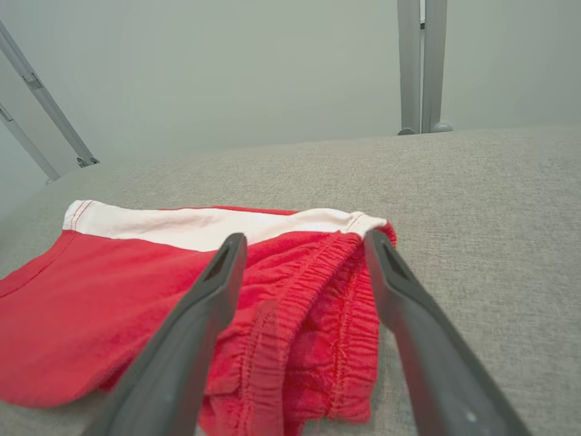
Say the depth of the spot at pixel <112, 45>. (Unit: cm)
Looks like 68.8 centimeters.
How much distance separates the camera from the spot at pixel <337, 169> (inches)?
11.6 inches or so.
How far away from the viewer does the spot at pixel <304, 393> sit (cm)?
Roughly 12.2 centimeters.
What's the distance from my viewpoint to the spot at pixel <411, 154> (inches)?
11.4 inches, roughly.
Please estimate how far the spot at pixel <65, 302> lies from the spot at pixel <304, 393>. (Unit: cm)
Looks like 19.5 centimeters.
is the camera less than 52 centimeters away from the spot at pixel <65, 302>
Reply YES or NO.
YES
